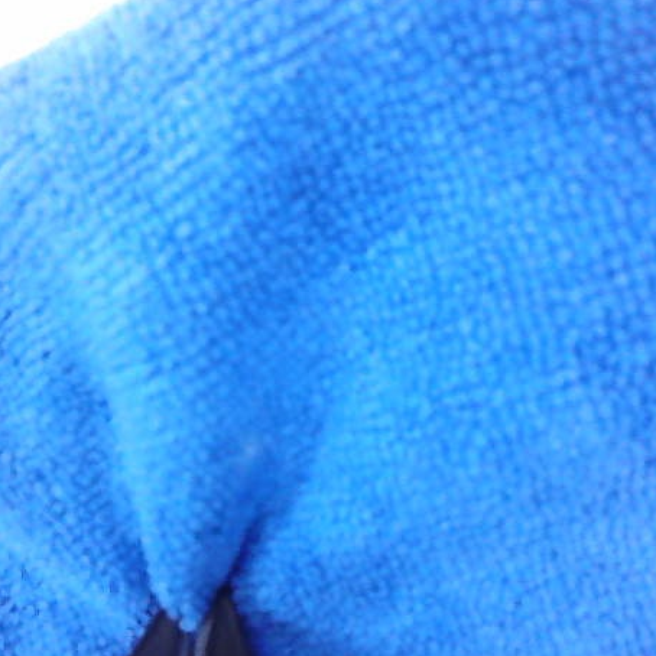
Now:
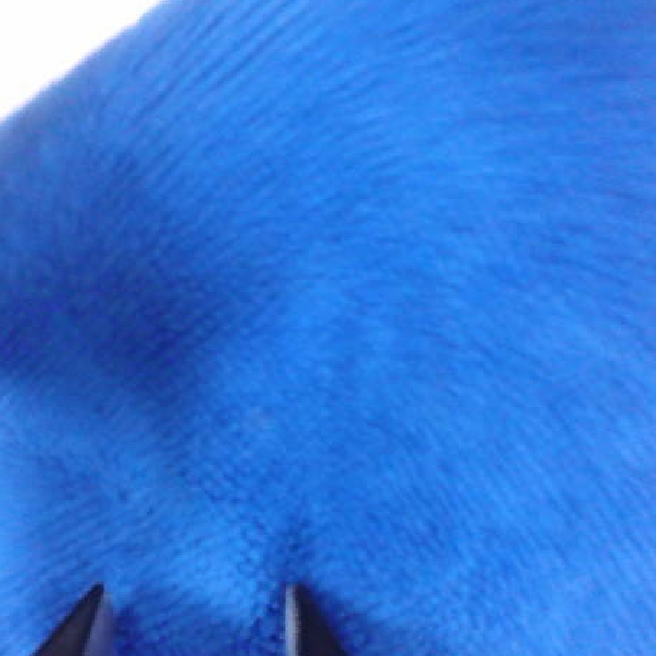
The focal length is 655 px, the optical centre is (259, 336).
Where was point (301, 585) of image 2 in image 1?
moved
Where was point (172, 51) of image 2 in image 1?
out of view
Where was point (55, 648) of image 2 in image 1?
on the gripper
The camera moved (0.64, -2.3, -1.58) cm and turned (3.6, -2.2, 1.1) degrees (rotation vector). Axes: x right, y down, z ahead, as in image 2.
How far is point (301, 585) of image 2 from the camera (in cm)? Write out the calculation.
In image 1: it moved, so can't triangulate
Estimated depth: about 8.9 cm
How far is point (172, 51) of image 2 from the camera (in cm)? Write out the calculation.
In image 1: out of view, so can't triangulate
Estimated depth: about 8.9 cm
